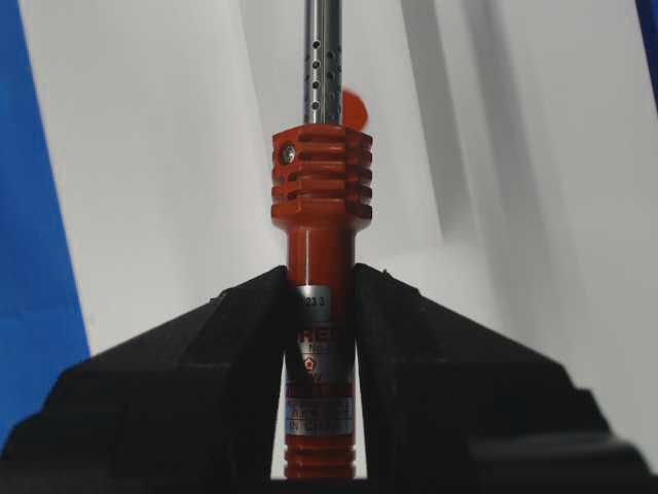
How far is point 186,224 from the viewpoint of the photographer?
24.9 centimetres

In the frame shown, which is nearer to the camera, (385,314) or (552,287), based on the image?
(385,314)

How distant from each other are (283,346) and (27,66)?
17.7cm

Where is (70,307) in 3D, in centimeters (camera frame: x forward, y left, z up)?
(26.2, 10.0, -2.0)

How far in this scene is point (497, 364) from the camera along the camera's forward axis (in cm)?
8.7

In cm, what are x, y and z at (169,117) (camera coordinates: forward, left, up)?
(24.8, 5.8, 5.2)

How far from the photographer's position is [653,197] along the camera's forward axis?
0.753 ft

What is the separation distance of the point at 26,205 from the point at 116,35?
0.246ft

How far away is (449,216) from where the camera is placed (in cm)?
23.7

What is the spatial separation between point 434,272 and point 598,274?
2.22 inches

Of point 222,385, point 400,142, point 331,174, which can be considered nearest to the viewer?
point 222,385

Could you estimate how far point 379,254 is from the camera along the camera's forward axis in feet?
0.775

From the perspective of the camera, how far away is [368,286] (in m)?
0.136

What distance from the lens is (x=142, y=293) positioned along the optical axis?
252 millimetres

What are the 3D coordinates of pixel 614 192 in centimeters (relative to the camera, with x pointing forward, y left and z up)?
(23.1, -10.0, 2.2)

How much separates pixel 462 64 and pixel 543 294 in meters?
0.086

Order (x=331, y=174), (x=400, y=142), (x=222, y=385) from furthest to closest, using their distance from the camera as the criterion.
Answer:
(x=400, y=142) > (x=331, y=174) > (x=222, y=385)

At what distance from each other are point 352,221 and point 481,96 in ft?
0.350

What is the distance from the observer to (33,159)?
0.261m

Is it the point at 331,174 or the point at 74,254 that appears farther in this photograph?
the point at 74,254

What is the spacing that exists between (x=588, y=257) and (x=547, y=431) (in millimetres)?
173

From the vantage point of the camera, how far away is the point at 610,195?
0.759 feet

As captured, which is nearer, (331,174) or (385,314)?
(385,314)
